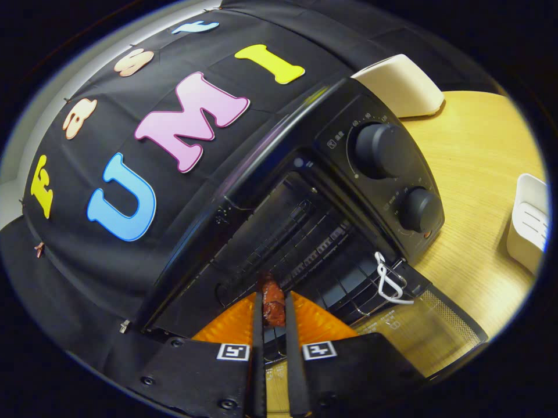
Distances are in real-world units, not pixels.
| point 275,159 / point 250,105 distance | 62.7cm. |
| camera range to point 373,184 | 10.3cm. |
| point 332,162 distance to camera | 9.4cm. |
